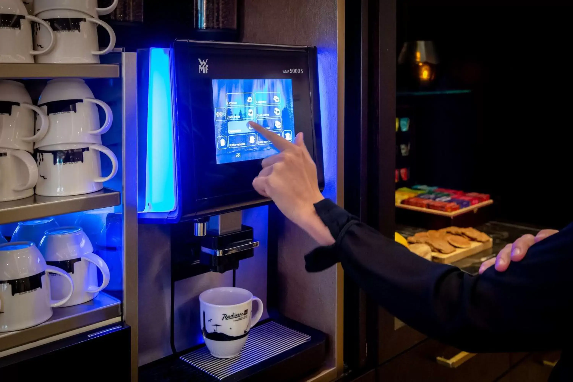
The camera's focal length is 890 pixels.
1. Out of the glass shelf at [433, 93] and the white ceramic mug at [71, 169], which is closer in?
The white ceramic mug
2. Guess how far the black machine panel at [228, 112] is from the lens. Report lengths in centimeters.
About 170.3 cm
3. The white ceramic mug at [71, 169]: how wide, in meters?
About 0.085 m
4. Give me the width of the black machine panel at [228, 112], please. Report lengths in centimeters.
About 33.0 cm
